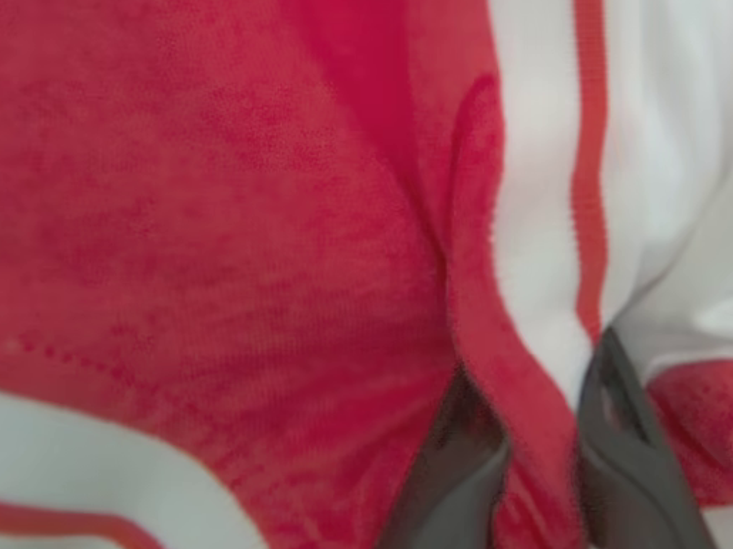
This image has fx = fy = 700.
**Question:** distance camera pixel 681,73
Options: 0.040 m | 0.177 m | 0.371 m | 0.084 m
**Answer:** 0.084 m

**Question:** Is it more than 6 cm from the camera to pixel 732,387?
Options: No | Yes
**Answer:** Yes

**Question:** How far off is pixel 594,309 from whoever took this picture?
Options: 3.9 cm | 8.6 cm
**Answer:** 8.6 cm

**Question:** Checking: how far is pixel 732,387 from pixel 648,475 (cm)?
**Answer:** 2.3 cm

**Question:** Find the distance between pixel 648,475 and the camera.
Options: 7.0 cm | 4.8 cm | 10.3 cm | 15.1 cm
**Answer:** 7.0 cm

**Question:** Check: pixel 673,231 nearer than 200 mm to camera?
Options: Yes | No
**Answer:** Yes

